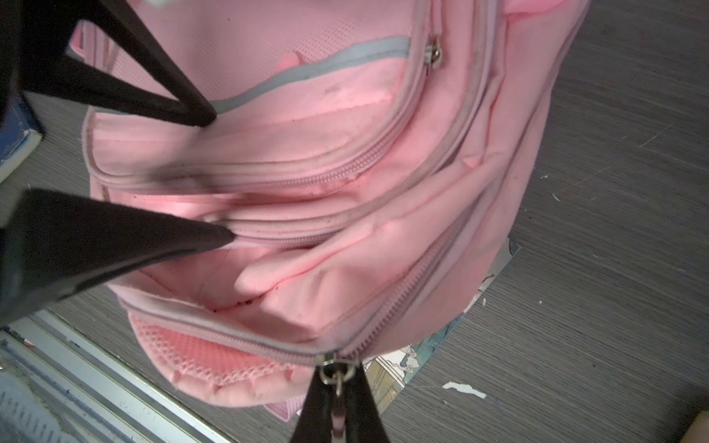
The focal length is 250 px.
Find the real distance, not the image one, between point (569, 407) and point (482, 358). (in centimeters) about 7.1 centimeters
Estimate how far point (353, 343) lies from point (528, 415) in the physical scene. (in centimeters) about 21.9 centimeters
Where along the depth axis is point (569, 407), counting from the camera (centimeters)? about 19.8 centimeters
